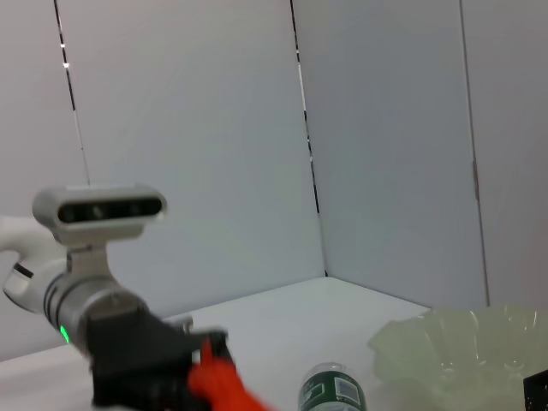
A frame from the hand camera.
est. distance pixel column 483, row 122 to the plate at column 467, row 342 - 25.2 cm
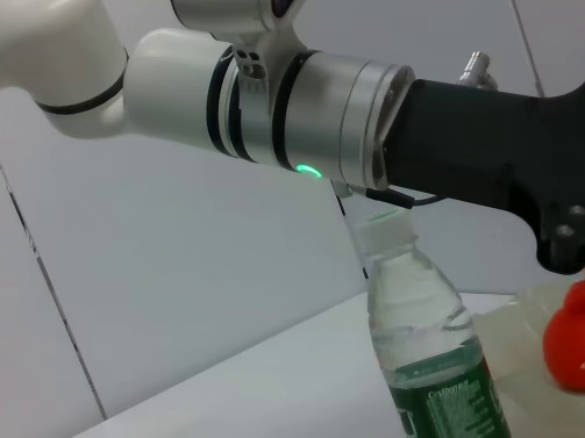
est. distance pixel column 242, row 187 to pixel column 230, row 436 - 38.1 cm
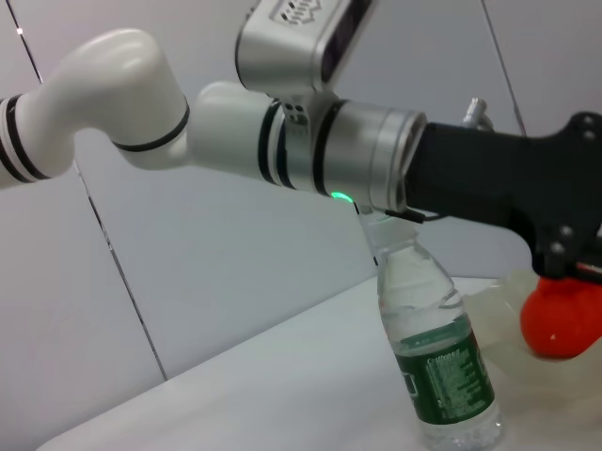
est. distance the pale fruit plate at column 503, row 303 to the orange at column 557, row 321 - 8.2 cm
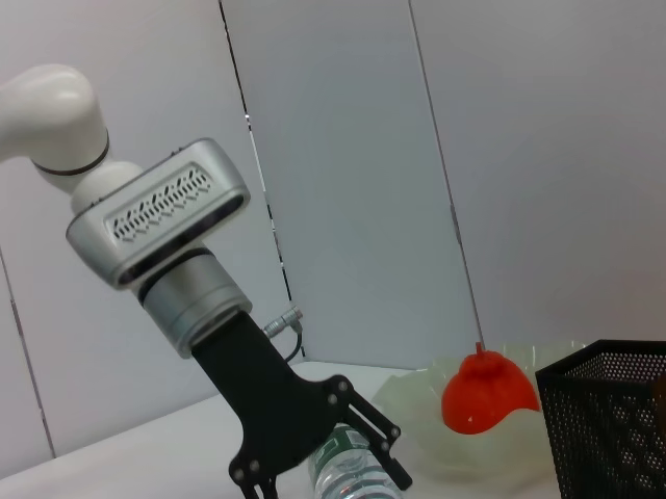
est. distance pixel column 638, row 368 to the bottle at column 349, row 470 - 20.3 cm
